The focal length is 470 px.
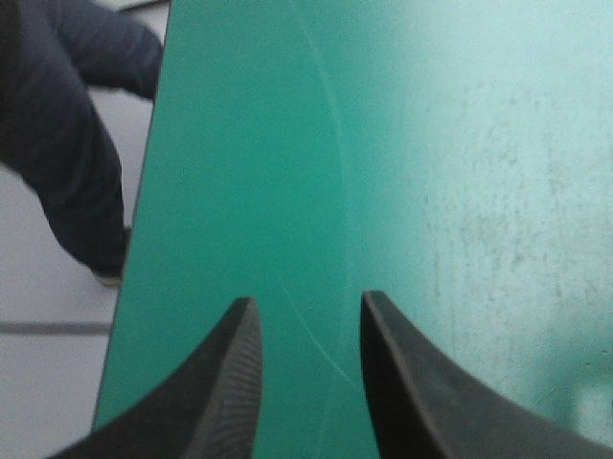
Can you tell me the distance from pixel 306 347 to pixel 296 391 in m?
0.03

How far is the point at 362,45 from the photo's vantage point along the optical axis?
0.45 metres

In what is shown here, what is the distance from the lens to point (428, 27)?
0.44 meters

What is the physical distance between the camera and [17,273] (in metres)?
1.37

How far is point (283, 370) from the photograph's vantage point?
1.202 feet

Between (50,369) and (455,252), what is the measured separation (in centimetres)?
123.3

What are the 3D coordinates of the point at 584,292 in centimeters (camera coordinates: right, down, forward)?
(19.7, 6.1, 33.5)

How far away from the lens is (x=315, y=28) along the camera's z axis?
0.47 metres

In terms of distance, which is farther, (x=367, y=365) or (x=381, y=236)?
(x=381, y=236)

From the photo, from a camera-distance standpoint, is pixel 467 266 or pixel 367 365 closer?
pixel 367 365

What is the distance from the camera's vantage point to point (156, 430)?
0.07m

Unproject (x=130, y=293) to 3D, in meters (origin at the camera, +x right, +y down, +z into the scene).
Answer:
(-0.152, 0.078, 0.422)

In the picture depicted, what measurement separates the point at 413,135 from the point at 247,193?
0.506 ft

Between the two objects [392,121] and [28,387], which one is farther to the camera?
[28,387]

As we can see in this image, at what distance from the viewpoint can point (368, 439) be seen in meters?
0.34

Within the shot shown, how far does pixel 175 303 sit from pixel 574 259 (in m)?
0.31

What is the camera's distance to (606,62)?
38.6 centimetres

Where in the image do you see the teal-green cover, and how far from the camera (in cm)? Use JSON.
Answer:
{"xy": [239, 143], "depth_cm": 44.7}
